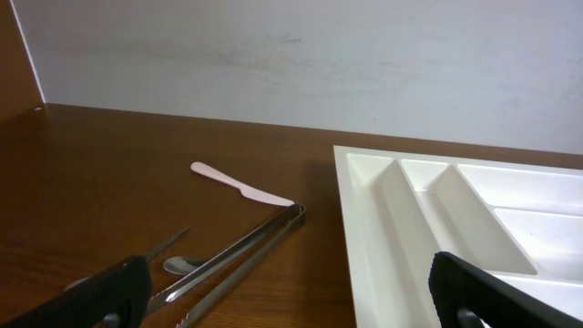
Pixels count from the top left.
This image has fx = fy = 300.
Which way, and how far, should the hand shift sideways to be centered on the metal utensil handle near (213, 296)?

left 7.1 centimetres

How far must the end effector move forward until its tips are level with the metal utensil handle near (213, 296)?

11.5 centimetres

